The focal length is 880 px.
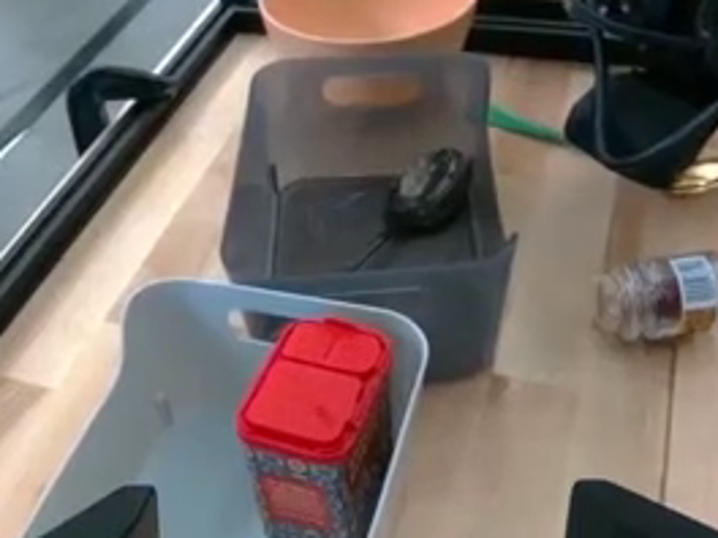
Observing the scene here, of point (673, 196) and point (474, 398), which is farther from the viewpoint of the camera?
point (673, 196)

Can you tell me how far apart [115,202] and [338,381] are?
0.300 meters

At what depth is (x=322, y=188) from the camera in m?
0.577

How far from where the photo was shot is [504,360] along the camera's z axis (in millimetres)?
466

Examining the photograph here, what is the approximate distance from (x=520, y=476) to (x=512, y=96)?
0.335 meters

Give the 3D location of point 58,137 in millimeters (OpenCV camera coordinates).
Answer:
(-812, -354, 2364)

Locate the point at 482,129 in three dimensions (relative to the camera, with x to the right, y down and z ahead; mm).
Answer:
(70, -79, 526)

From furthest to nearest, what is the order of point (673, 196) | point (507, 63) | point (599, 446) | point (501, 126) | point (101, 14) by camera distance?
point (101, 14) > point (507, 63) > point (501, 126) > point (673, 196) > point (599, 446)

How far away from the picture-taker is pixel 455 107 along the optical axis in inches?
21.03

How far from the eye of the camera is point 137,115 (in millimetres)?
631

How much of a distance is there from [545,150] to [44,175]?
1.869 metres

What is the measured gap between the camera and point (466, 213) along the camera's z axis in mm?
544

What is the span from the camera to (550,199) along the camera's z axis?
1.862ft

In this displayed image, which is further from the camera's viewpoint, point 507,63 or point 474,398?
point 507,63

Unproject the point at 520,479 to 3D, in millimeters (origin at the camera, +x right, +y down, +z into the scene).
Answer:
(75, 98, 408)

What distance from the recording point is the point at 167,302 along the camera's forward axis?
399 mm

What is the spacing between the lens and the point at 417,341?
36.6cm

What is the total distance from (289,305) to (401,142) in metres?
0.204

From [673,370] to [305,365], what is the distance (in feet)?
0.688

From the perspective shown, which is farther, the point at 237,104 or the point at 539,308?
the point at 237,104

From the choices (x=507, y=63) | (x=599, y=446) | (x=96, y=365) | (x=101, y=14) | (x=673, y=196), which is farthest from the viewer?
(x=101, y=14)

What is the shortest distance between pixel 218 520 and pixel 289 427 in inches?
3.73

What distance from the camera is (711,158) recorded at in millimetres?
582
